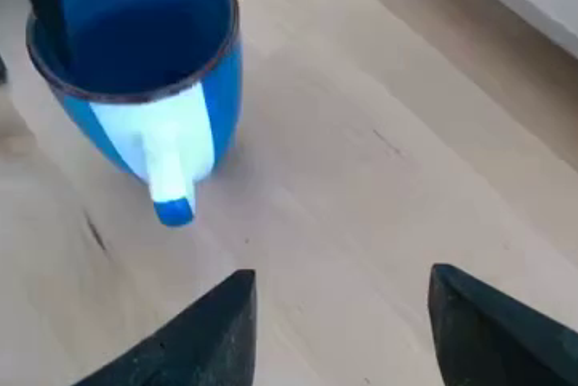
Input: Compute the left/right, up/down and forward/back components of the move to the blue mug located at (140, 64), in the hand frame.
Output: Left by 89 mm, up by 30 mm, forward by 177 mm
